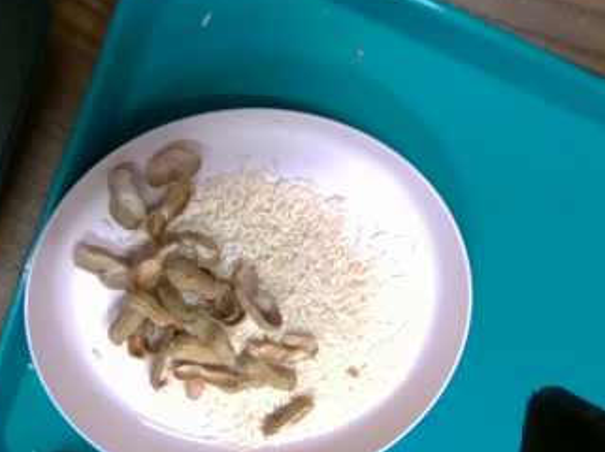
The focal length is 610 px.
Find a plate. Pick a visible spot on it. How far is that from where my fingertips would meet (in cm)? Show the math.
Where the fingertips would meet: pixel (239, 410), depth ≈ 9.5 cm
Plate: pixel (304, 145), depth ≈ 24.6 cm
Forward = object depth − fingertip depth = 24.6 − 9.5 = 15.1 cm
Right of the fingertips ≈ 2.5 cm
Down from the fingertips ≈ -5.3 cm
Distance = √(forward² + right² + down²) = √(15.1² + 2.5² + (-5.3)²) = 16.2 cm
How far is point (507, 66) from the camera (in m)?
0.241
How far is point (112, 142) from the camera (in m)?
0.244
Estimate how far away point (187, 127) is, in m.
0.237
